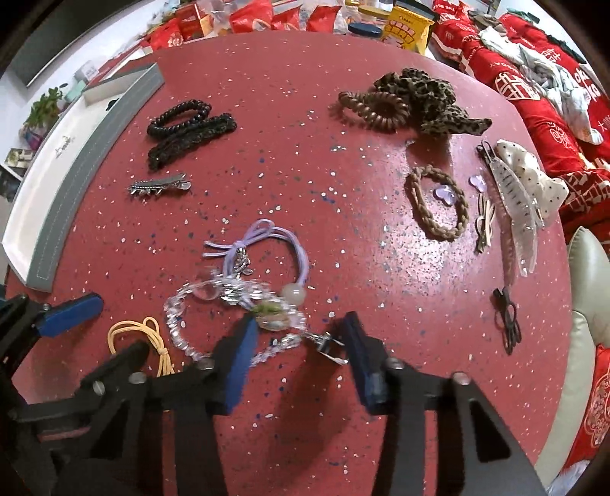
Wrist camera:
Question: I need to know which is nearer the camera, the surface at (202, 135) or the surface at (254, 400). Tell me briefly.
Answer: Pretty sure it's the surface at (254, 400).

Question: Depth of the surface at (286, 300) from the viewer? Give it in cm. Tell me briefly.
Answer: That's 12.8 cm.

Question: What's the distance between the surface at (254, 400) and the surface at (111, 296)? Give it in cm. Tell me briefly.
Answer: Roughly 12.6 cm.

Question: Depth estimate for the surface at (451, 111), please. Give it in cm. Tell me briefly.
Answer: 12.7 cm, roughly.

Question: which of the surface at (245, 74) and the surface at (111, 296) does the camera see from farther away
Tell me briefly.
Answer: The surface at (245, 74) sits farther back.

